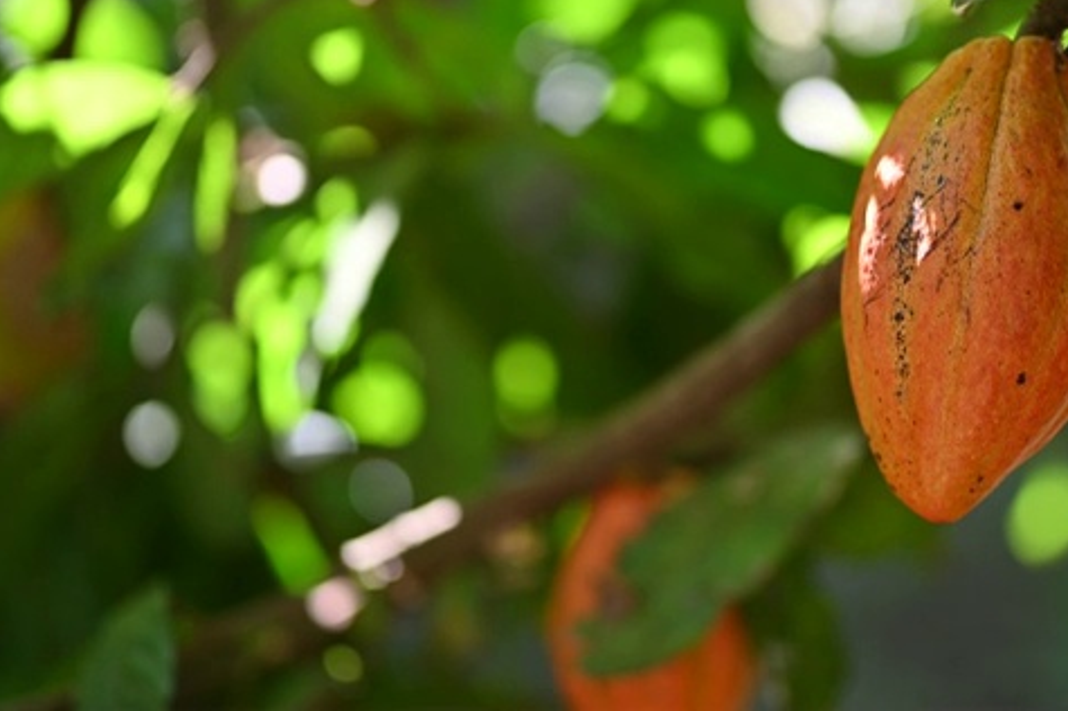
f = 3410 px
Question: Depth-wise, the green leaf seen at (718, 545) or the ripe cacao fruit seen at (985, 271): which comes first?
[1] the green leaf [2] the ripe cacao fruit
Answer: 2

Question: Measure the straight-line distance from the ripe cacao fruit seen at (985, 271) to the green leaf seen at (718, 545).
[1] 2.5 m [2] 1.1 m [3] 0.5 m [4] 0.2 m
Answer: 3

